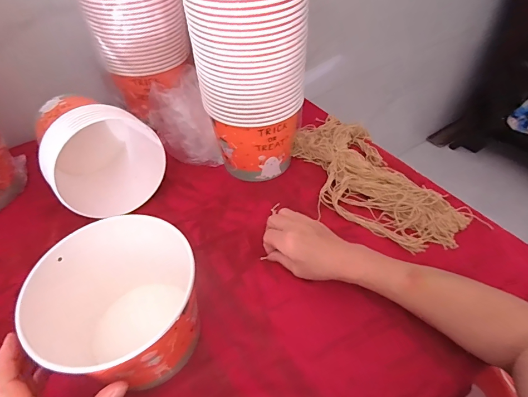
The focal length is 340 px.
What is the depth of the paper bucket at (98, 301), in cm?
38.6
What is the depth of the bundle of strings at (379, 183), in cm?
58.5
